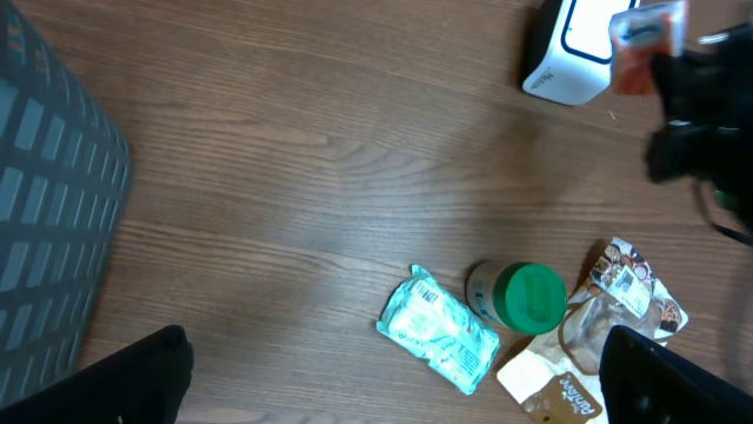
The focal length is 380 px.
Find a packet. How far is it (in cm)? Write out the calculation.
Position in the image: (427, 322)
Endpoints: (393, 294), (490, 365)
Apparent size = sqrt((490 - 393)^2 + (365 - 294)^2) = 120 px
True size ≈ 12.2 cm
Depth = focal length * true size / apparent size = 380 * 12.2 / 120 = 38.6 cm
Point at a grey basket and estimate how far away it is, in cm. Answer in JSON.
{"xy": [64, 148], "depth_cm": 24.0}
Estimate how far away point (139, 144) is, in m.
0.373
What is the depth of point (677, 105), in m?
0.277
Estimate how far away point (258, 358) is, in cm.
37.5
